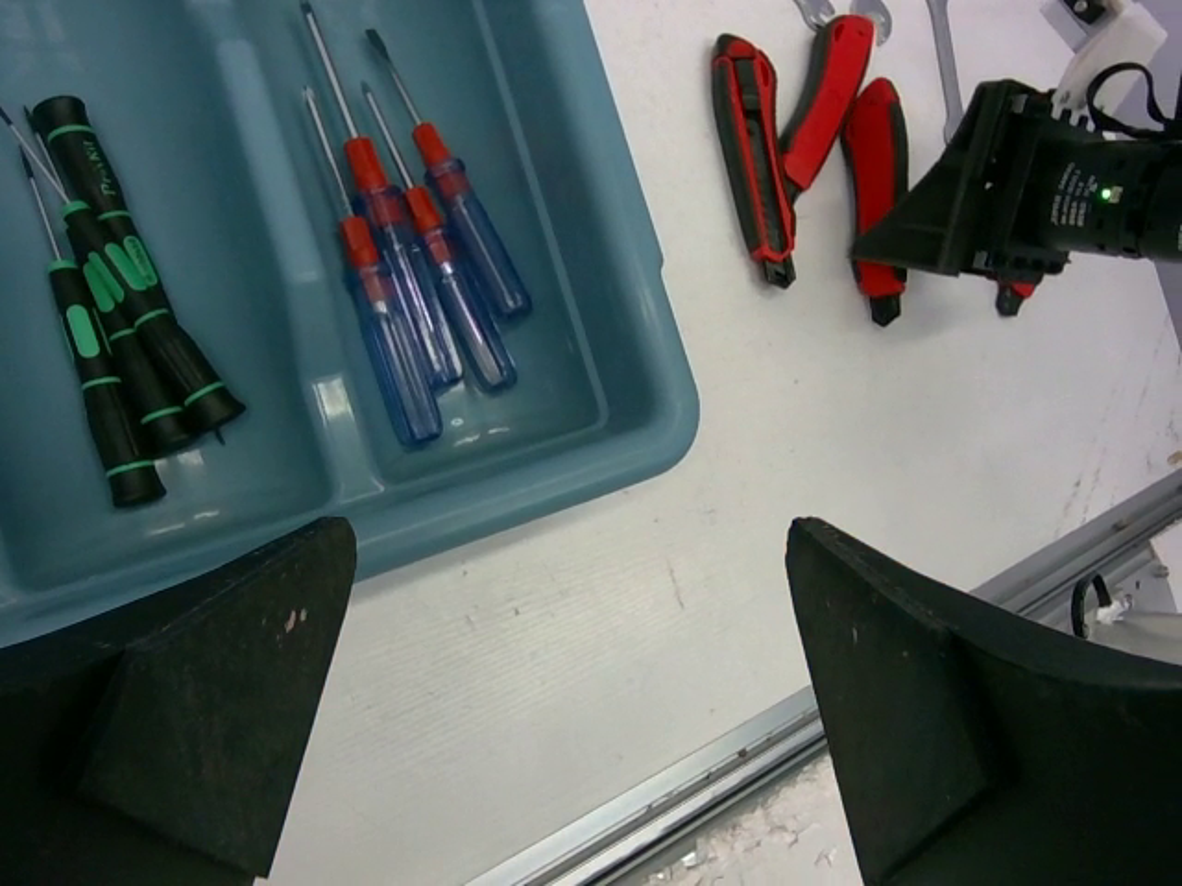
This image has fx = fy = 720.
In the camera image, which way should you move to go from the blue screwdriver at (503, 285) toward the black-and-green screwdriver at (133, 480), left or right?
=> left
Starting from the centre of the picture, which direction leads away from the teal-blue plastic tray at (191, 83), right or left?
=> right
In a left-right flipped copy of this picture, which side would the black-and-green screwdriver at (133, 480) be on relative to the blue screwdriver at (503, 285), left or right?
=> right
